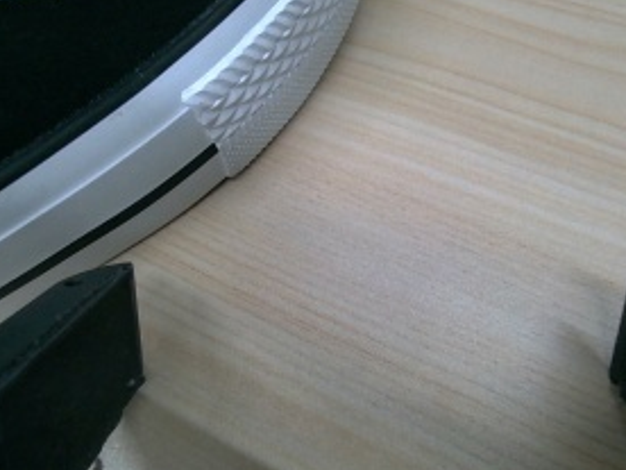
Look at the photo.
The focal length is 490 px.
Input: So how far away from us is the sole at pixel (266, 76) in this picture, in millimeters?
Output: 105
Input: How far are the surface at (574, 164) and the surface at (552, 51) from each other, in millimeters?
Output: 38
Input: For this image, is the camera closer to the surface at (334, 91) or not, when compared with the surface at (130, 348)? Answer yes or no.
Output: no
